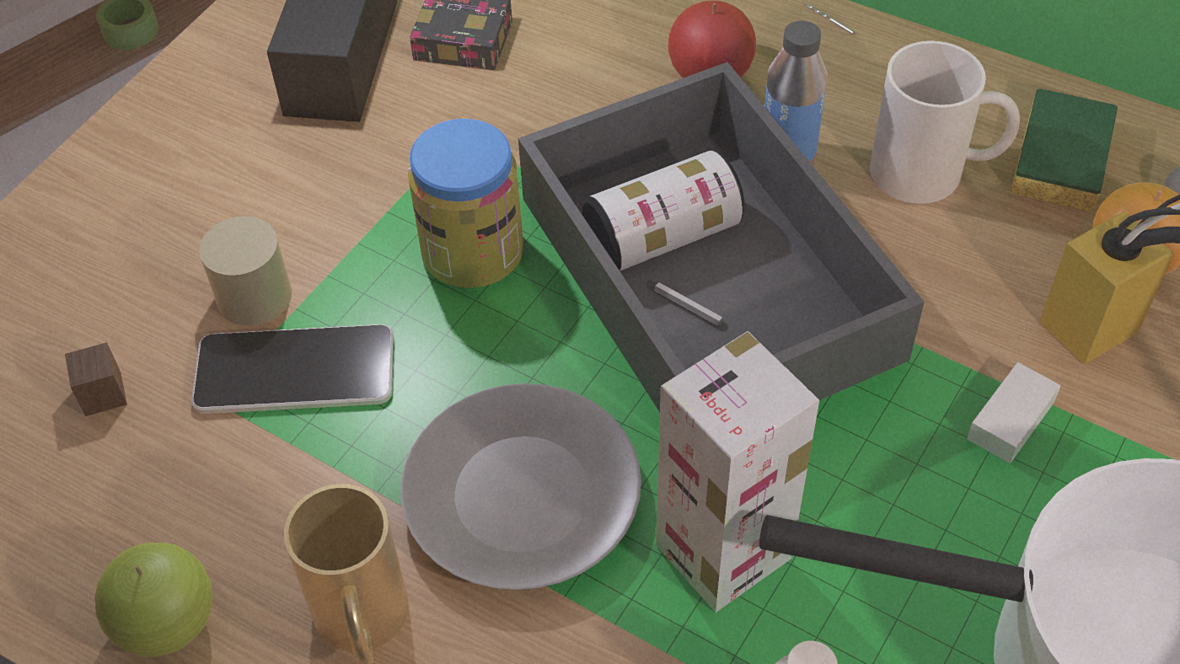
camera-nearest of the box at (x=730, y=465) and the block at (x=95, y=379): box
closer: the cylinder at (x=245, y=270) or the point at (x=198, y=581): point at (x=198, y=581)
measured depth of the point at (x=197, y=0) (m): 2.90
the point at (x=271, y=483) z distance from camera (m): 1.13
depth at the point at (x=789, y=194) (m): 1.25
the point at (x=657, y=223) depth (m): 1.20
distant one of the point at (x=105, y=123), the point at (x=815, y=543): point at (x=105, y=123)
